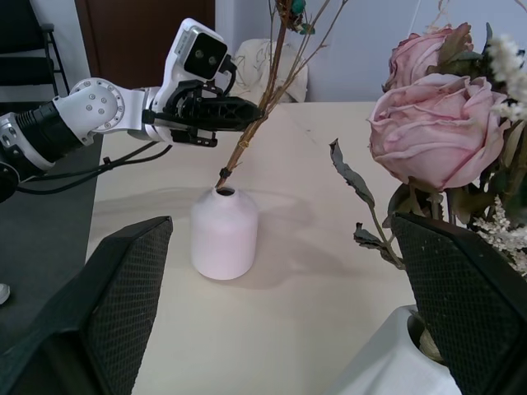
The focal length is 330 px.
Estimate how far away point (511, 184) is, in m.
0.115
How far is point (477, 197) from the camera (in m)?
0.122
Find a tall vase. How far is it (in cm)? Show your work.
Pixel: (224, 216)
Endpoints: (191, 233), (256, 233)
Size in the image = 256 - 191 = 65 px
Physical size: about 6.9 cm
Distance from the camera = focal length * physical size / size in the image = 330 * 6.9 / 65 = 35.0 cm
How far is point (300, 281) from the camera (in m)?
0.388
